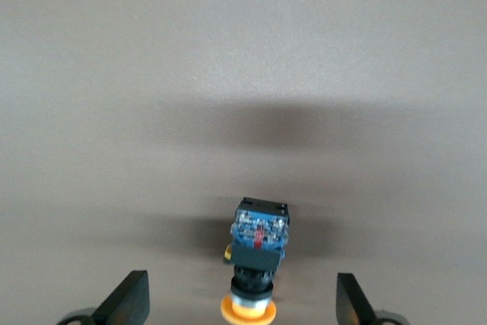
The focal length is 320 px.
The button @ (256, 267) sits 4.0 cm from the gripper's fingertips.
